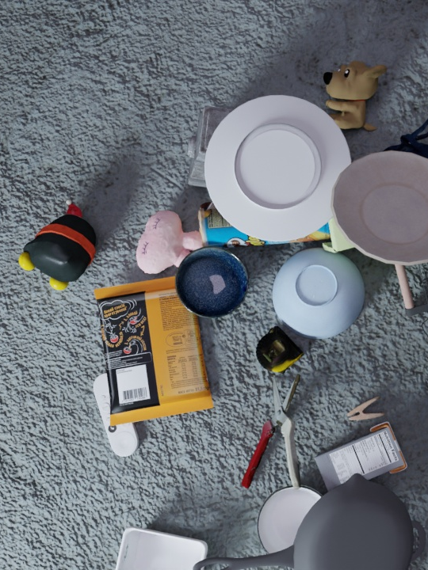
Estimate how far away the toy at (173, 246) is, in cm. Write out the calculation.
Opposite edges: (144, 273), (197, 231)
True span ≈ 11.0 cm
Span in the image = √((197 − 144)² + (273 − 231)²) = 68 px
Focal length ≈ 730 px
Distance from the camera = focal length × true span / span in the image = 730 × 11.0 / 68 = 118.1 cm
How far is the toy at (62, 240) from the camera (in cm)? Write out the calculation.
Opposite edges: (21, 268), (80, 209)
True span ≈ 13.4 cm
Span in the image = √((80 − 21)² + (268 − 209)²) = 83 px
Distance from the camera = focal length × true span / span in the image = 730 × 13.4 / 83 = 117.9 cm
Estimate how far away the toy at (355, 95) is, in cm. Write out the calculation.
Opposite edges: (354, 61), (354, 129)
True span ≈ 11.1 cm
Span in the image = 129 − 61 = 68 px
Distance from the camera = focal length × true span / span in the image = 730 × 11.1 / 68 = 119.2 cm
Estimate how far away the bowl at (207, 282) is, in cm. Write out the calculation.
Opposite edges: (175, 282), (247, 282)
True span ≈ 11.5 cm
Span in the image = 247 − 175 = 72 px
Distance from the camera = focal length × true span / span in the image = 730 × 11.5 / 72 = 116.6 cm
